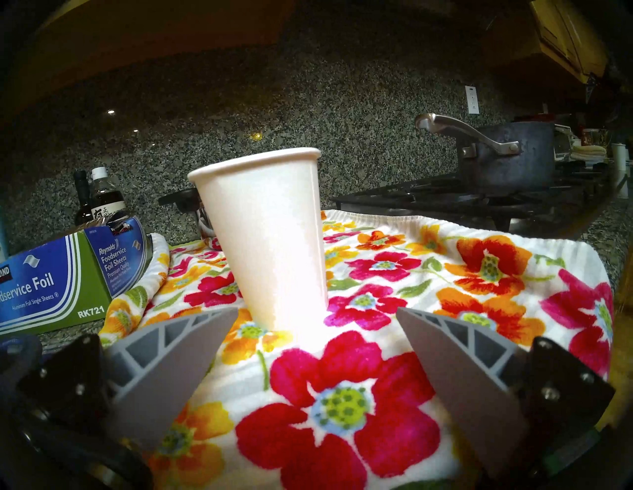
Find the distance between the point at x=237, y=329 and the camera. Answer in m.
I'd estimate 0.161 meters.
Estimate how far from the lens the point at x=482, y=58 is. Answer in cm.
It's roughly 82.4 centimeters from the lens.
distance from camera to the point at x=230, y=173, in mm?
114 millimeters from the camera.
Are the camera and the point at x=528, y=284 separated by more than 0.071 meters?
yes
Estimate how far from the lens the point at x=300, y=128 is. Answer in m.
It's roughly 0.625 meters from the lens.
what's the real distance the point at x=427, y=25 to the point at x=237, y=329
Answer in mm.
Roughly 1105 millimeters in a straight line.
